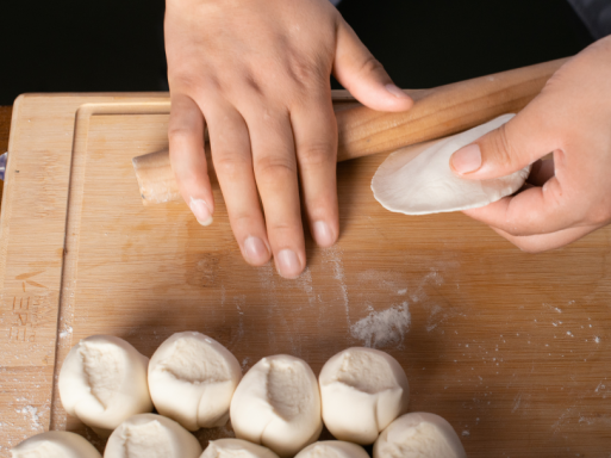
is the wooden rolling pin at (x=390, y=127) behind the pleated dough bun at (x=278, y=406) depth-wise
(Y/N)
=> Y
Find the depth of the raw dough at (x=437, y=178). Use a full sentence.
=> The raw dough at (x=437, y=178) appears at a camera distance of 43.6 cm.
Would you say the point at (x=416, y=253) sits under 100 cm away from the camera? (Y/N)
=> Y
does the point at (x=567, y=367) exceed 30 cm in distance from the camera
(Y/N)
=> Y
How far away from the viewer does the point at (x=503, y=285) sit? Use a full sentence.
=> The z-distance from the camera to the point at (x=503, y=285) is 47.0 cm.
